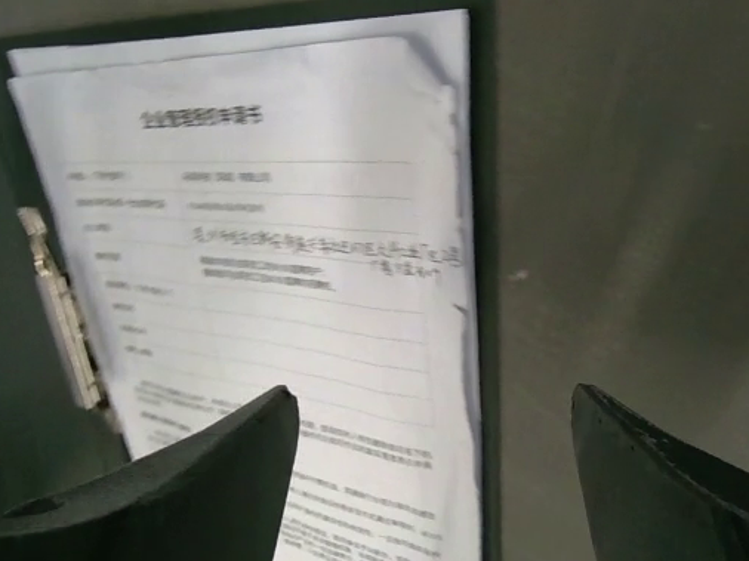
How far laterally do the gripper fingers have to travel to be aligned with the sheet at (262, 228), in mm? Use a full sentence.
Taken left-right from the claw, the sheet at (262, 228) is located 67 mm to the left.
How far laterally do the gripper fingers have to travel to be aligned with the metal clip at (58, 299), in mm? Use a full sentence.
Taken left-right from the claw, the metal clip at (58, 299) is located 187 mm to the left.
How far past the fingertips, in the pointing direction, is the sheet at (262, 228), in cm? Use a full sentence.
For the fingertips to be even with the sheet at (262, 228), the arm must advance 8.7 cm.
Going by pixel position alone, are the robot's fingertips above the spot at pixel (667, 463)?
Yes.
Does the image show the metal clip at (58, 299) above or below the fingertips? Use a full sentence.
In the image, the metal clip at (58, 299) is above the fingertips.
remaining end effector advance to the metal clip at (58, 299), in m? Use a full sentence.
The approach-axis offset between the TCP and the metal clip at (58, 299) is 0.108 m.
